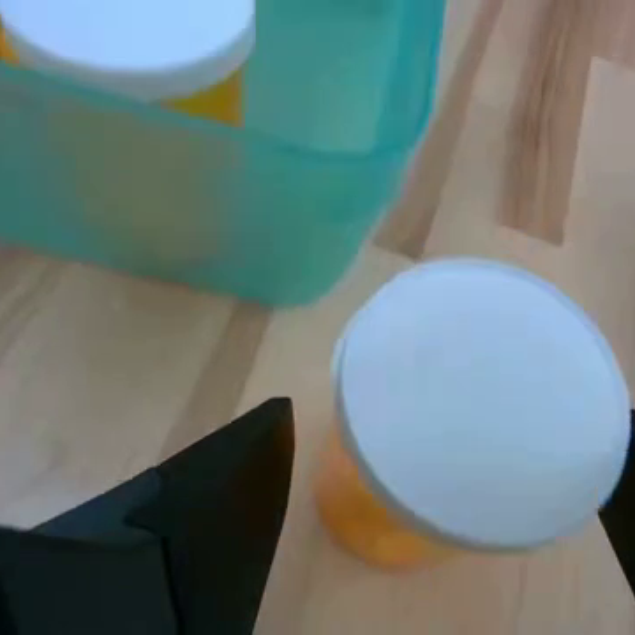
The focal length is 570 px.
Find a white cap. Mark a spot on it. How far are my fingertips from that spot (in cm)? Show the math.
Where the fingertips would meet: at (443, 423), depth ≈ 11.0 cm
White cap: at (152, 50), depth ≈ 10.4 cm
Forward = object depth - fingertip depth = 10.4 - 11.0 = -0.6 cm
Right of the fingertips ≈ -5.4 cm
Down from the fingertips ≈ -6.9 cm
Distance = √(forward² + right² + down²) = √((-0.6)² + (-5.4)² + (-6.9)²) = 8.8 cm
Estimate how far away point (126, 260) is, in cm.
15.1
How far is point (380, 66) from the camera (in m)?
0.221
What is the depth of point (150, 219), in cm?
13.4
